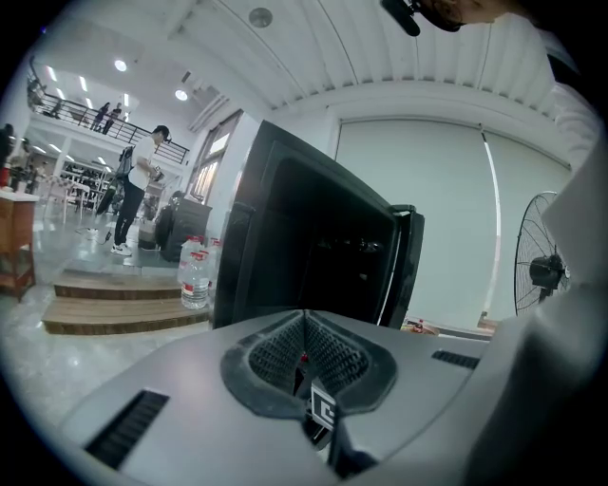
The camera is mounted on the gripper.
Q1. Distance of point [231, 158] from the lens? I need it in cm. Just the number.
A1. 258.6

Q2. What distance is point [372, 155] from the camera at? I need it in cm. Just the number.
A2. 147.0

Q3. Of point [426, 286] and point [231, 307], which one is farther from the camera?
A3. point [426, 286]

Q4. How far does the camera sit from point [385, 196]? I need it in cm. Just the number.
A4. 136.1

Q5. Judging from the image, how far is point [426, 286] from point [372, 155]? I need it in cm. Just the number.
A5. 153.1

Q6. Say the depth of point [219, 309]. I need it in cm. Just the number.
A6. 14.3

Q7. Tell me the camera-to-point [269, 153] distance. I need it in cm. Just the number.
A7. 16.0

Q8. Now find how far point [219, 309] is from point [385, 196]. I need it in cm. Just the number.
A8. 163.2

